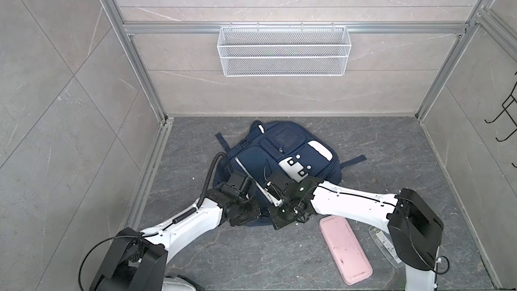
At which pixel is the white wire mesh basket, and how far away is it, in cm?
(326, 53), 90.6 cm
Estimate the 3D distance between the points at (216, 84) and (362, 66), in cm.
59.5
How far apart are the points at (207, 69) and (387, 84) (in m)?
0.752
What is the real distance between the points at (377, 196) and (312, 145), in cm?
51.7
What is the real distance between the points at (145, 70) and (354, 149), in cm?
89.8
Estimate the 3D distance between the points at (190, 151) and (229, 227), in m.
0.374
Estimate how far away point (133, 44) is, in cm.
98.6
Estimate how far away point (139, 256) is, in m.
0.474
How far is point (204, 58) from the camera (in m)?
1.042
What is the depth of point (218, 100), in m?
1.194
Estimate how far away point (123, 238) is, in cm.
44.6
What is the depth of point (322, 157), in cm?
100.3
